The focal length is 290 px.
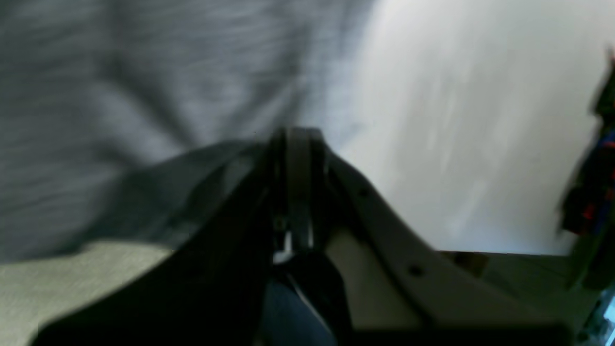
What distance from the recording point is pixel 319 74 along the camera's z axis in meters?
0.13

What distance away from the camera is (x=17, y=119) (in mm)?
80

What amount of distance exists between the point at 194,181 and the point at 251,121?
1.33 inches

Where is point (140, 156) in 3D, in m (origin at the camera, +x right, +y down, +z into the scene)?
(-0.060, -0.006, 0.102)

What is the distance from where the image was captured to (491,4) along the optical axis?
19.1 centimetres

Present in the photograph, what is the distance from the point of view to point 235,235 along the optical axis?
6.7cm

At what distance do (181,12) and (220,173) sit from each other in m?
0.06

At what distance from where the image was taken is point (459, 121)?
8.65 inches

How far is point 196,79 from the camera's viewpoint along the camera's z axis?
0.342 ft

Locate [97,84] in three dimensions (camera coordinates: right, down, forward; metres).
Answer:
(-0.065, -0.027, 0.088)

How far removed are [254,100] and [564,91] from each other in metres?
0.39

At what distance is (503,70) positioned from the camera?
23.2 centimetres

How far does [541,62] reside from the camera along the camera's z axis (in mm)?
268

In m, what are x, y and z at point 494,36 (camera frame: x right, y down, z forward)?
(0.136, -0.099, 0.206)

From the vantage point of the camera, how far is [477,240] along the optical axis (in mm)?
329

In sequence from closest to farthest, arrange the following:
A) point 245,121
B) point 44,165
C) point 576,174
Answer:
point 44,165
point 245,121
point 576,174

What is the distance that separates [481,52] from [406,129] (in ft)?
0.29

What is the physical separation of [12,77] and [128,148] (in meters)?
0.03

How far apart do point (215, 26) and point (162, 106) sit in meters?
0.03

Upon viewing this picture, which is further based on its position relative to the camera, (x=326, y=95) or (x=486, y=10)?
(x=486, y=10)

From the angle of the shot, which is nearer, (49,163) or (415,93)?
(49,163)

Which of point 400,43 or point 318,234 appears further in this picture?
point 400,43

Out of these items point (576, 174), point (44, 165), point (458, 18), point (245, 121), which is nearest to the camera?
point (44, 165)
